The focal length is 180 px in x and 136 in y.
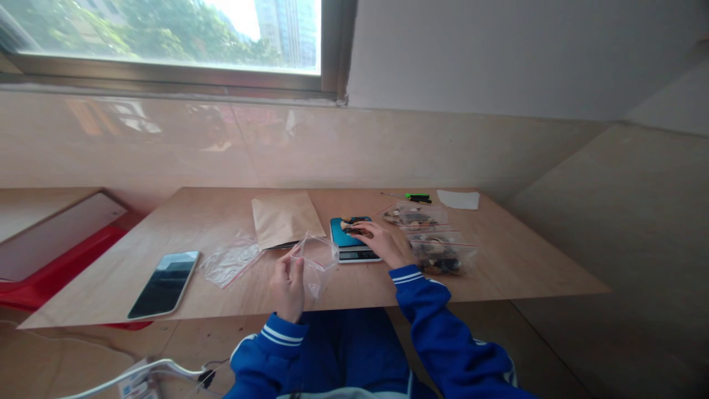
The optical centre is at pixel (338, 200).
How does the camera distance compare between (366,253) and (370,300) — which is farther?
(366,253)

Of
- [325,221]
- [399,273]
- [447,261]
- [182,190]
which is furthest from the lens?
[182,190]

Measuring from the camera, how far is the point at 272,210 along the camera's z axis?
53.1 centimetres

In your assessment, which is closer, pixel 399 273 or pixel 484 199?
pixel 399 273

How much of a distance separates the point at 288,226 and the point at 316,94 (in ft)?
1.575

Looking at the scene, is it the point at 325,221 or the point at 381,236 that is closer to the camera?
the point at 381,236

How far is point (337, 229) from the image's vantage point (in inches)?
19.58

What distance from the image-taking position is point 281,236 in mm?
462

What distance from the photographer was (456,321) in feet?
0.895

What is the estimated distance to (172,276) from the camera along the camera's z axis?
38.4 centimetres

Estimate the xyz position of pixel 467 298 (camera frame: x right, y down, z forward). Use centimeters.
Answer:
(27.7, 28.0, 37.9)

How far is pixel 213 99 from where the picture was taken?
45.8 centimetres

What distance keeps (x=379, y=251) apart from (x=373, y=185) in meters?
0.423

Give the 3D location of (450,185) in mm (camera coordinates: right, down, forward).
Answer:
(484, -88, 763)

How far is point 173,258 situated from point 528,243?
3.166 feet

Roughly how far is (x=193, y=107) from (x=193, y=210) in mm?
2916

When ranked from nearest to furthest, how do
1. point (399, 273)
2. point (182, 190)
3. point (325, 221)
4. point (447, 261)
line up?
point (399, 273) < point (447, 261) < point (325, 221) < point (182, 190)

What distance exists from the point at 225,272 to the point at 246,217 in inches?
8.89

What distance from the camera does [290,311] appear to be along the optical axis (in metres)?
0.278

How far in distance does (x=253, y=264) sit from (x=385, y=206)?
470 millimetres

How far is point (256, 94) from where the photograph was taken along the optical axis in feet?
1.501

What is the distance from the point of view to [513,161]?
68.1cm

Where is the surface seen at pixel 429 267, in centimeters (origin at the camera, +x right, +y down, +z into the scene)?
(22.0, 21.5, 42.8)
